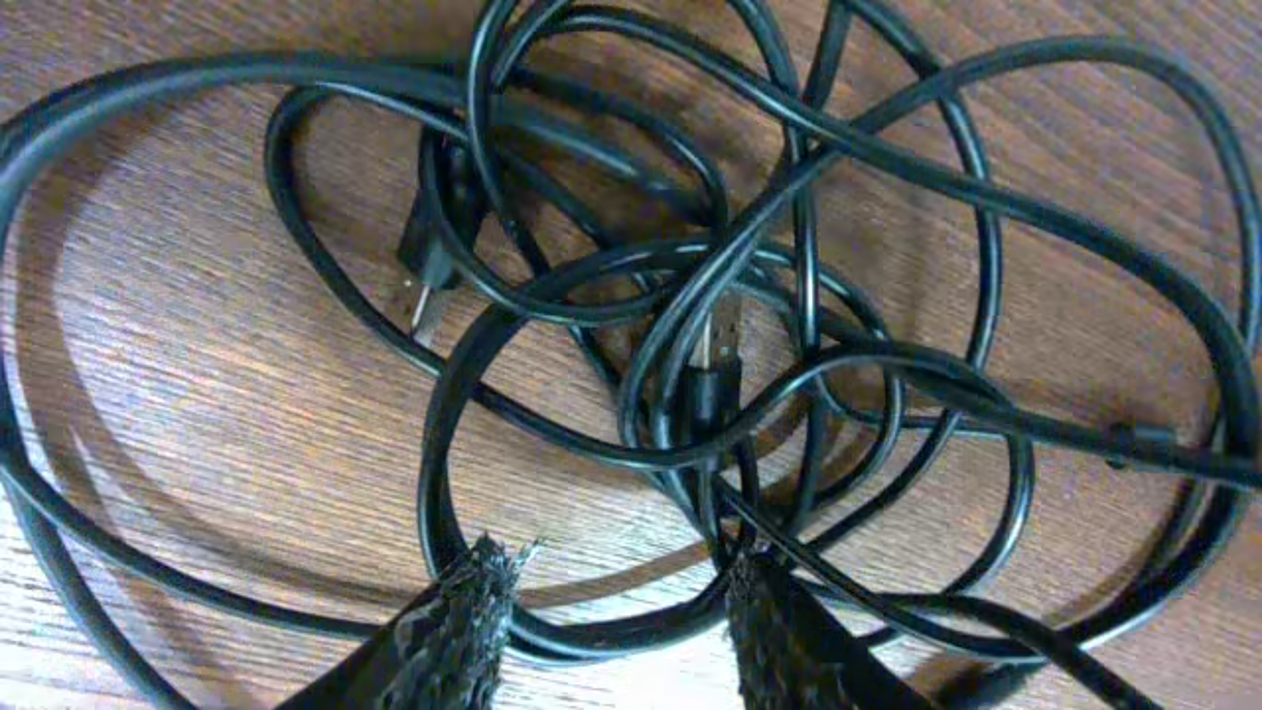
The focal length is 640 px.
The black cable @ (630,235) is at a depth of 119 millimeters.
